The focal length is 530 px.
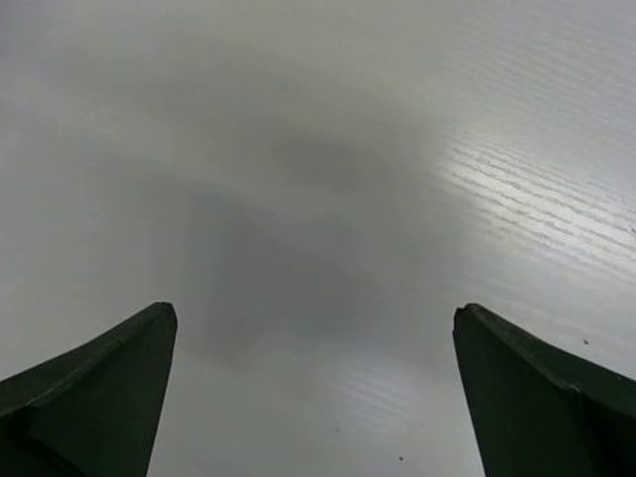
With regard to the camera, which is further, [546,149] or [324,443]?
[324,443]

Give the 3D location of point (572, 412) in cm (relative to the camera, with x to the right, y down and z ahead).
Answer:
(3.9, 2.7, 8.0)

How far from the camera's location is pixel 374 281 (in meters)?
0.25

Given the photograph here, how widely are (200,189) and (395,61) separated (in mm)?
110

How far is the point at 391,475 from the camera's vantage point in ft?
0.85

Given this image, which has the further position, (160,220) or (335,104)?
(160,220)

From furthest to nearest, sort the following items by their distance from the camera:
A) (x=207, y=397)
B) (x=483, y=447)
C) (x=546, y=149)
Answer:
1. (x=207, y=397)
2. (x=546, y=149)
3. (x=483, y=447)

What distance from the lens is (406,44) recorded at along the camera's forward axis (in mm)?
234

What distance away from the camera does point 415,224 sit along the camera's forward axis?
24.3 cm

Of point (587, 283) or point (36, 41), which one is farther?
point (36, 41)

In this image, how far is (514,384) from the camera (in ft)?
0.34

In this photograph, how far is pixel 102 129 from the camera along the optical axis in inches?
10.38

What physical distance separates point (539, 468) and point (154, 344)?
8.9 centimetres

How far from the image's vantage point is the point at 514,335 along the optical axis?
11.3cm

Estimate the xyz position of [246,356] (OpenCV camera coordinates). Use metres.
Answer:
(-0.036, 0.060, 0.265)

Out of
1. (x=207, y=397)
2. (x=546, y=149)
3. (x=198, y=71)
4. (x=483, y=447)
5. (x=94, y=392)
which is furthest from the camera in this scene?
(x=207, y=397)

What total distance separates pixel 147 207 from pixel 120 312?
0.190 ft

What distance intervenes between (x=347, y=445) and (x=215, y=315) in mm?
93

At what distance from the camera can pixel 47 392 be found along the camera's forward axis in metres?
0.08

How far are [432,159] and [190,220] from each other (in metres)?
0.12

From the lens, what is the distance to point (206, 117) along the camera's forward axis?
25.4 cm

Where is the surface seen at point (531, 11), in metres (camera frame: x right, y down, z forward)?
(0.092, -0.098, 0.223)
